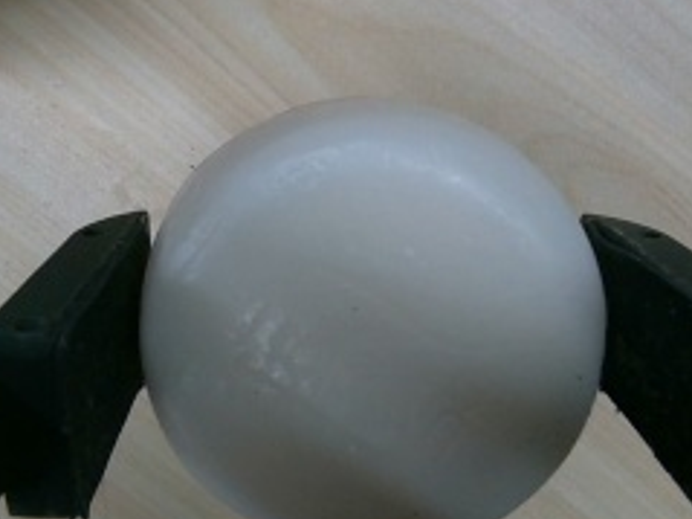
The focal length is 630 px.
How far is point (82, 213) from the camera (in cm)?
16.7
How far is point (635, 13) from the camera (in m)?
0.153
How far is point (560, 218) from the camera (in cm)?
8.1
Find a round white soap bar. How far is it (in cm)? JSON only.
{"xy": [372, 331], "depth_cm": 7.9}
